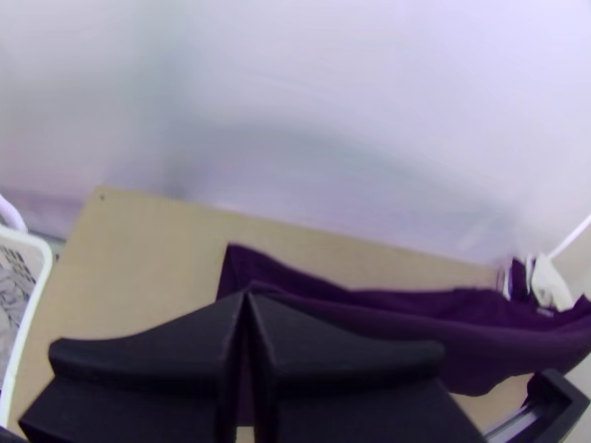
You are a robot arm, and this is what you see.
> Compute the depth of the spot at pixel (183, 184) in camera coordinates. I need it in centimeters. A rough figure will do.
52 cm
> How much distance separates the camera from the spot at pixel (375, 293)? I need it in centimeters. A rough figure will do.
46 cm
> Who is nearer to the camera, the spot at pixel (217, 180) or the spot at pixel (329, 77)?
the spot at pixel (329, 77)
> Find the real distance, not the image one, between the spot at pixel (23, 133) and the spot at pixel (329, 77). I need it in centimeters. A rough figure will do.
59 cm
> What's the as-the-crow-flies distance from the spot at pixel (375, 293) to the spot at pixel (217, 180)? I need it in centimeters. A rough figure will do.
35 cm
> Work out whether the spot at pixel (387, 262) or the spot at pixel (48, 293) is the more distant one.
the spot at pixel (387, 262)
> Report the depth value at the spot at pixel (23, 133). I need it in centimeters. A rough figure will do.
35 cm
